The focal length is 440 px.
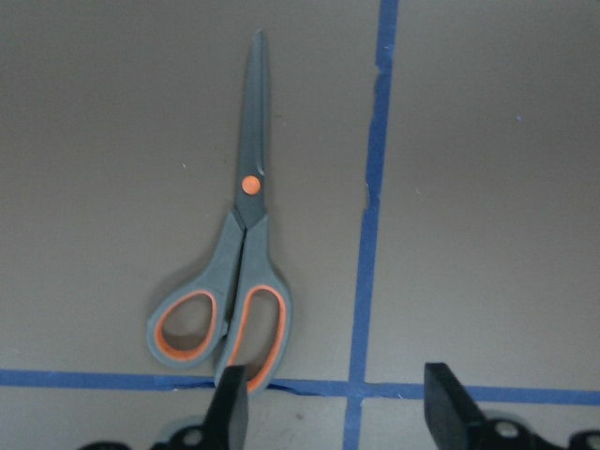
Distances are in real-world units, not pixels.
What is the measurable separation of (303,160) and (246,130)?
0.035 metres

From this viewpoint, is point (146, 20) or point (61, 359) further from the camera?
point (61, 359)

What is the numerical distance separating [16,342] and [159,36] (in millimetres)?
190

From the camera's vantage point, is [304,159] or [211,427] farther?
[304,159]

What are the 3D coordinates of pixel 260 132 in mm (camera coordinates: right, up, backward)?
(-22, 51, -237)

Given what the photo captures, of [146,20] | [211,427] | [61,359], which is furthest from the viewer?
[61,359]

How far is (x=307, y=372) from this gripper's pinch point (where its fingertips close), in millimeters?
105

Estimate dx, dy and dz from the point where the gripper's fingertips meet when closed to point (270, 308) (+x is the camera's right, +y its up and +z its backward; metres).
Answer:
(-0.030, 0.010, -0.093)

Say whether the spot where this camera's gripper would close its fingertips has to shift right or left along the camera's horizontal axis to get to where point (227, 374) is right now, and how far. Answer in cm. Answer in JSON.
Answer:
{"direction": "left", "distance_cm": 3.7}

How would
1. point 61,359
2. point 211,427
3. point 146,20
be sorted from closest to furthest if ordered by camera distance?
1. point 211,427
2. point 146,20
3. point 61,359

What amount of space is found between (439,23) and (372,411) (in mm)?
228

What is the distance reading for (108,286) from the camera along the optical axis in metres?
0.246

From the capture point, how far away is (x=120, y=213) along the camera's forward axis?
0.241 meters

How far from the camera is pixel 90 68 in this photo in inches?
9.06

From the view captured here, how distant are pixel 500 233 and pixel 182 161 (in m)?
0.188

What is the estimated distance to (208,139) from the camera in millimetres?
239

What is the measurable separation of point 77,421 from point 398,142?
0.248 meters

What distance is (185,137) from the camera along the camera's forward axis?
238mm

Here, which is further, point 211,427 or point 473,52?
point 473,52

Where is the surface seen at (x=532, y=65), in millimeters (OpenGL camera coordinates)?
(131, 91, -244)

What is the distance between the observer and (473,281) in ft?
0.850

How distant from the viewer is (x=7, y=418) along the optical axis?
0.253 m

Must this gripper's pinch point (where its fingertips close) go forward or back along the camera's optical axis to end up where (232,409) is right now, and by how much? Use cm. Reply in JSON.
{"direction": "back", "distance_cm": 3.7}

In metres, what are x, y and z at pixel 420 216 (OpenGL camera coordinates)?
(0.069, 0.006, -0.252)

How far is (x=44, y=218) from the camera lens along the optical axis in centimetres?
23.9

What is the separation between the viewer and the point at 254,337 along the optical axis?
10.06 inches

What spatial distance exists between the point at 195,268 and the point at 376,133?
5.02 inches
